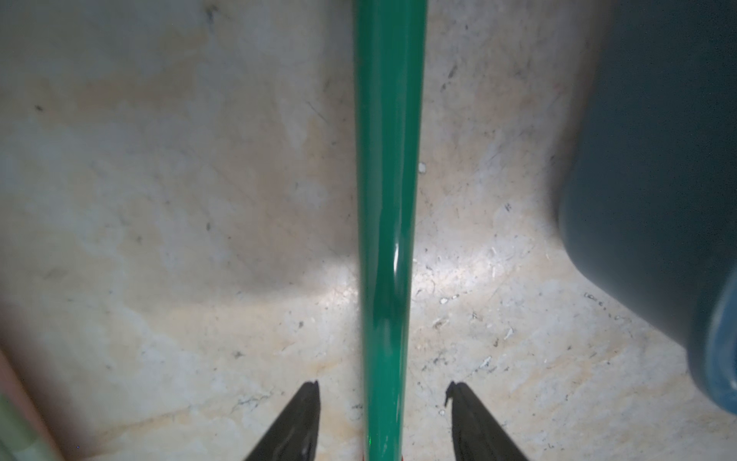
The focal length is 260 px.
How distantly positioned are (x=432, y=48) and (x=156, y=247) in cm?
12.7

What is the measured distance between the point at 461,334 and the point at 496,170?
81 millimetres

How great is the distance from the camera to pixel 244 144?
94 millimetres

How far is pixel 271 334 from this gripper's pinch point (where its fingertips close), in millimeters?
59

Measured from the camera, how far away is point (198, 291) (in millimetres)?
111

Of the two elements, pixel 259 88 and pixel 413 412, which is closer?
pixel 259 88

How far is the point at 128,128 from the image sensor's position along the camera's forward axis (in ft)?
0.29

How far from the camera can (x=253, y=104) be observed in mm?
90

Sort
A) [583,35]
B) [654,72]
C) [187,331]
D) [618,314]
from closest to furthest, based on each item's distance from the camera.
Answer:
[654,72] < [583,35] < [187,331] < [618,314]

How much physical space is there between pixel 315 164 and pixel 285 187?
15 millimetres

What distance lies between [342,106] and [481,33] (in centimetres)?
5.5

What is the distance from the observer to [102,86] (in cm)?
8.3

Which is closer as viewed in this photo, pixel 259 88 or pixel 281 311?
pixel 259 88

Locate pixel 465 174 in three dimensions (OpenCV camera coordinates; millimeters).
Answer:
(38, -27, 109)

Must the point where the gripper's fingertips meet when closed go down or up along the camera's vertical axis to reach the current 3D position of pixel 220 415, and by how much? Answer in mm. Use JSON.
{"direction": "down", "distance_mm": 36}

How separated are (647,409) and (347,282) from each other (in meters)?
0.25

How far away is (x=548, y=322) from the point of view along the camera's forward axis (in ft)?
0.48

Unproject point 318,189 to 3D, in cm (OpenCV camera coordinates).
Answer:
(-2.3, -2.0, 10.3)

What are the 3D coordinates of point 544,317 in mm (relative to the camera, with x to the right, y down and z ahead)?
(94, 39, 145)

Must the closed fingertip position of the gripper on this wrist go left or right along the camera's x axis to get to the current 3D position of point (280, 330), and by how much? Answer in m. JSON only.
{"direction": "left", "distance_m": 0.046}

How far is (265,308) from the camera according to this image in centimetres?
11.9

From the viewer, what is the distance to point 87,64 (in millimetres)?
80

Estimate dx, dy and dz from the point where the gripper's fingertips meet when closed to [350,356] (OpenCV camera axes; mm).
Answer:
(-14, 5, 39)

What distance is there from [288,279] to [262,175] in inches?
1.69

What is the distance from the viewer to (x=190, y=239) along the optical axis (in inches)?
4.07

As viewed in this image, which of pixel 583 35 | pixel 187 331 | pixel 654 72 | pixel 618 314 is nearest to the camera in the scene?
pixel 654 72

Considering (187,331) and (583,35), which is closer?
(583,35)
